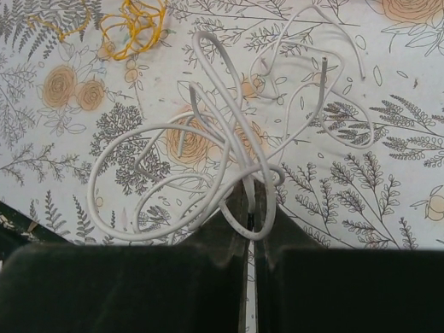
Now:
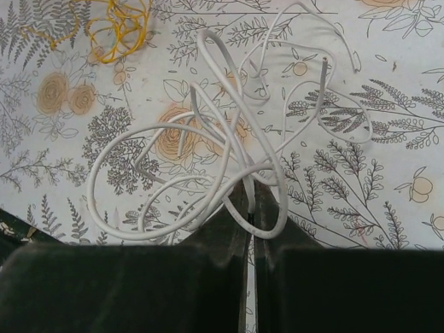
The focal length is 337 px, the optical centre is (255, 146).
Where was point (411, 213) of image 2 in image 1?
[427, 230]
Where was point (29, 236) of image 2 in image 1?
[30, 231]
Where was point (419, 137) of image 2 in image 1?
[437, 156]
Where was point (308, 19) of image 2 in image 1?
[330, 29]
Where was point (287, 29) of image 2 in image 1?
[308, 38]
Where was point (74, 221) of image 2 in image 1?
[80, 219]
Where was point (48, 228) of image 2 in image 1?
[51, 224]
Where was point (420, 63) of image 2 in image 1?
[441, 82]
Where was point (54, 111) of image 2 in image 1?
[60, 105]
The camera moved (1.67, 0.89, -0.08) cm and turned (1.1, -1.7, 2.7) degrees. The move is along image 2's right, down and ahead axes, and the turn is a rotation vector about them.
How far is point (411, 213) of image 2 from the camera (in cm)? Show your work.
Match in image 1: (427, 230)
Lens distortion: small
Without the rotation = (427, 230) rotated by (-1.1, 1.7, -2.7) degrees = (445, 230)
Shift in x = 445 - 411 = 34 px
Pixels from centre = 445 - 255 = 190 px
Depth = (focal length * move right - pixels from centre * move ahead) / shift = (337 * 1.67 - 190 * (-0.08)) / 34 = (562.79 - (-15.2)) / 34 = 577.99 / 34 = 17.0 cm
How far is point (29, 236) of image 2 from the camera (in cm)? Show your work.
Match in image 1: (30, 231)
Lens distortion: small
Without the rotation = (30, 231) rotated by (-1.1, 1.7, -2.7) degrees = (47, 246)
Shift in x = 47 - 29 = 18 px
Pixels from centre = 47 - 255 = -208 px
Depth = (focal length * move right - pixels from centre * move ahead) / shift = (337 * 1.67 - (-208) * (-0.08)) / 18 = (562.79 - 16.64) / 18 = 546.15 / 18 = 30.3 cm
